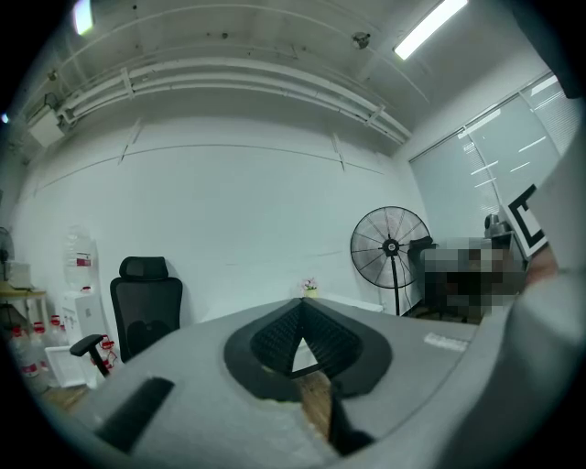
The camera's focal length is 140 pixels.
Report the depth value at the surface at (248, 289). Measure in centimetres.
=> 92.2 cm
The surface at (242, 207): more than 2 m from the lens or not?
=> no
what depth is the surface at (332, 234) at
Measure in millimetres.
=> 1258 mm
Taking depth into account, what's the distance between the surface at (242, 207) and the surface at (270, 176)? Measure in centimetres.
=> 38.7 cm
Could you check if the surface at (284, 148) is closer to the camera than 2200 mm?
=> yes
